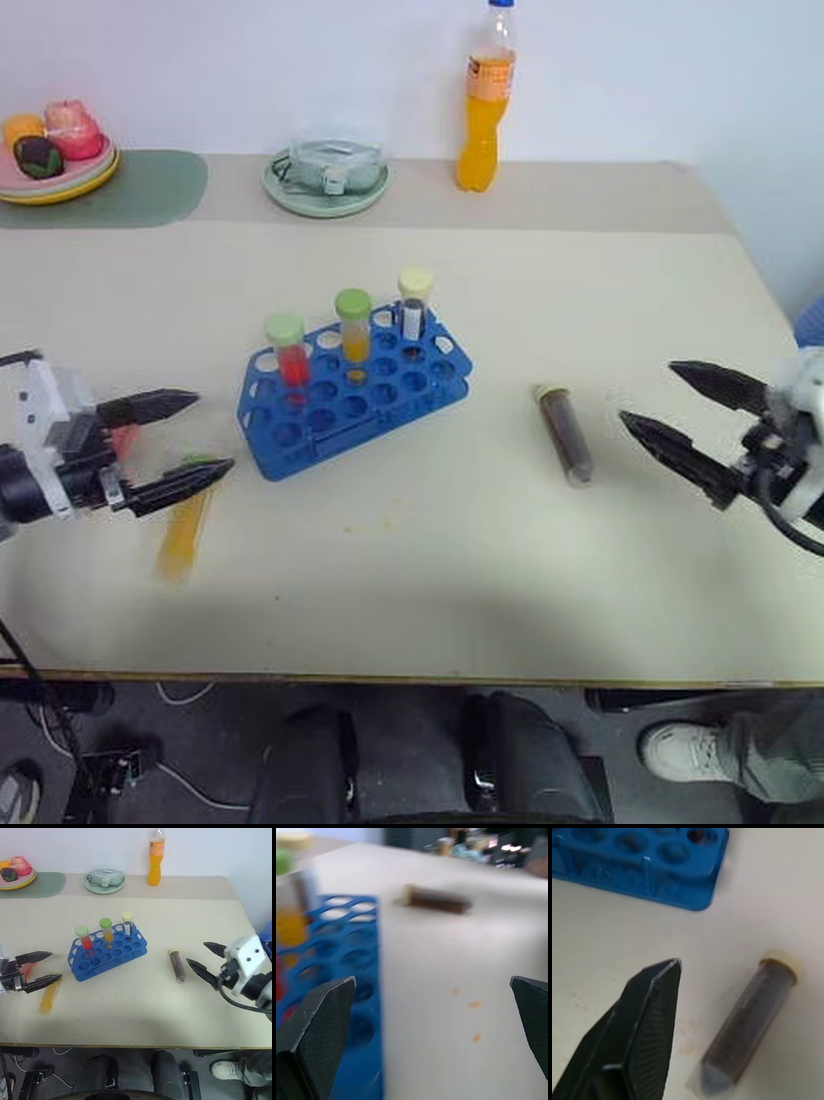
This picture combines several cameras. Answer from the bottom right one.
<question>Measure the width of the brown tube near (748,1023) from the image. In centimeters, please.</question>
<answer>3 cm</answer>
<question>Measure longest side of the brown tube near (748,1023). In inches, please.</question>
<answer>5 in</answer>
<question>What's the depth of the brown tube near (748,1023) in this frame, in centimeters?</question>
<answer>20 cm</answer>
